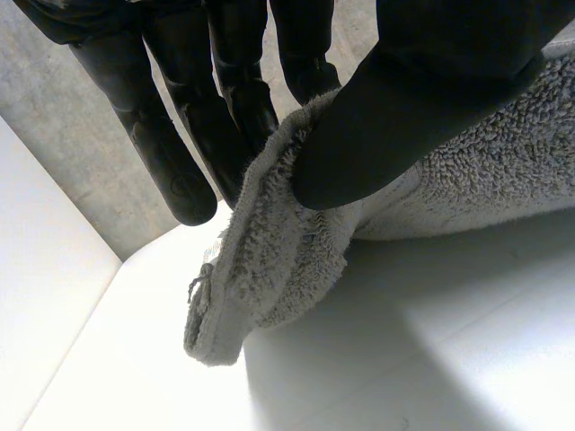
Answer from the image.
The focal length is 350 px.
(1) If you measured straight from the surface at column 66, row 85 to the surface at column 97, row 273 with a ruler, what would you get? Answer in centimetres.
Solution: 31.5
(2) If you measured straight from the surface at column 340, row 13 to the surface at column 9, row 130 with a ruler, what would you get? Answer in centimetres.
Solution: 59.4
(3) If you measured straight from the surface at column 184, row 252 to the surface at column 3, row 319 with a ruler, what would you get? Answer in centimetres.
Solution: 22.6
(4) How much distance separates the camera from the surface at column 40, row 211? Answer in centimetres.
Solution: 53.0
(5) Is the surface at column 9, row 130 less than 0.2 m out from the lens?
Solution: No.
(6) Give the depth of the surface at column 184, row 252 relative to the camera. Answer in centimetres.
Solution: 53.4
